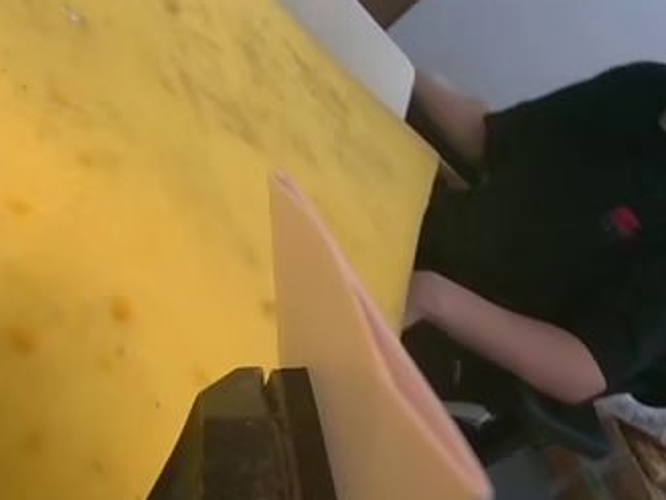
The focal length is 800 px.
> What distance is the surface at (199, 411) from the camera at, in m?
0.077 m or so.
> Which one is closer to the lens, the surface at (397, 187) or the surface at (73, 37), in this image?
The surface at (73, 37) is the nearer one.
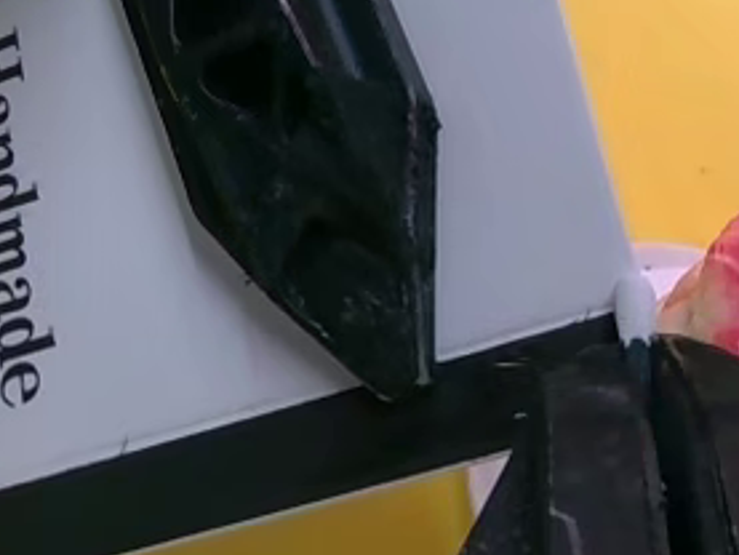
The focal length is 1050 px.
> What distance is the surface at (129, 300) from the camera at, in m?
0.122 m or so.
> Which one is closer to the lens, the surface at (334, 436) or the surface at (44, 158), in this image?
The surface at (334, 436) is the nearer one.
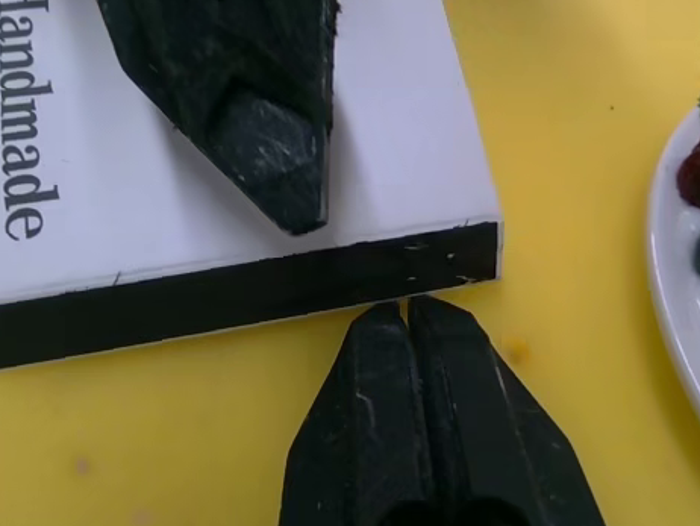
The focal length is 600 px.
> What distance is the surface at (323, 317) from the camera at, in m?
0.099 m or so.
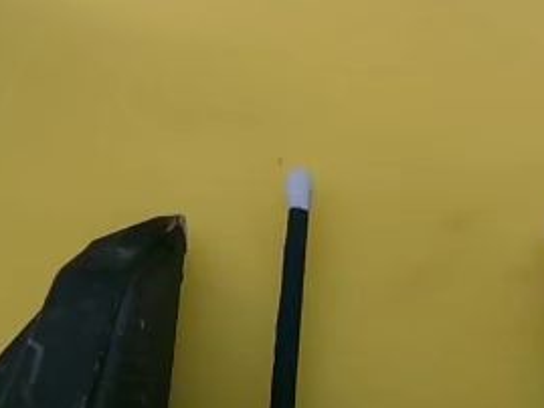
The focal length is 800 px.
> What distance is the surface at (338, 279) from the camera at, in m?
0.106 m or so.
